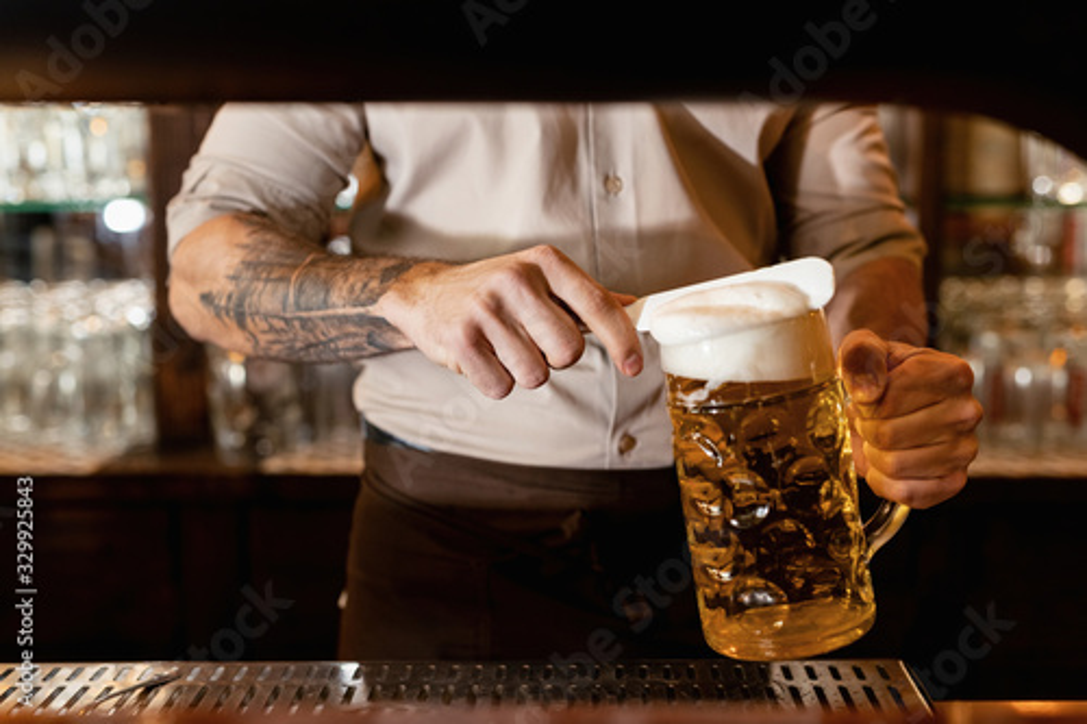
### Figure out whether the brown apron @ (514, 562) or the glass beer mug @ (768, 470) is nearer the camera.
The glass beer mug

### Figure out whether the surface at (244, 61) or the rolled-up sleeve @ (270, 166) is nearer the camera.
The surface at (244, 61)

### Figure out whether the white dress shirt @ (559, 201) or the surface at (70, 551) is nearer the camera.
The white dress shirt @ (559, 201)

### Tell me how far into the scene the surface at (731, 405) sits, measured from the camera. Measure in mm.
855 millimeters

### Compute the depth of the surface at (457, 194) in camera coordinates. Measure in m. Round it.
1.16 meters

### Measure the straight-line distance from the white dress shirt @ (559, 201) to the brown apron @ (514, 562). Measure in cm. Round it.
25 centimeters

